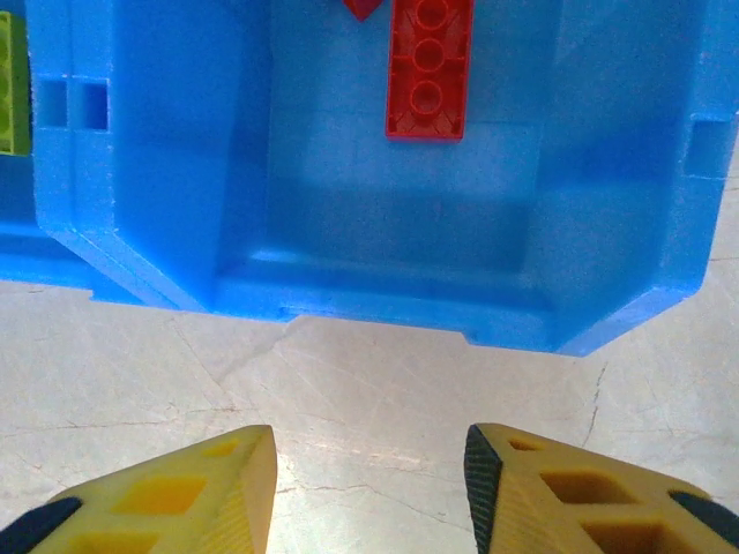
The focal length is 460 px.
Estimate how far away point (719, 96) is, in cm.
9.3
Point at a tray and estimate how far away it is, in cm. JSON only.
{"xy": [173, 173], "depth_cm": 13.9}
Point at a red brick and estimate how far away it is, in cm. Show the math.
Position in the image: (430, 67)
Endpoints: (389, 68), (468, 72)
Apparent span = √((468 − 389)² + (72 − 68)²) = 79 px
True span ≈ 3.1 cm
Depth = focal length × true span ÷ apparent span = 460 × 3.1 ÷ 79 = 18.1 cm
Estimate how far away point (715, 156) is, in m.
0.095
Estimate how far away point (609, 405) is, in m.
0.219
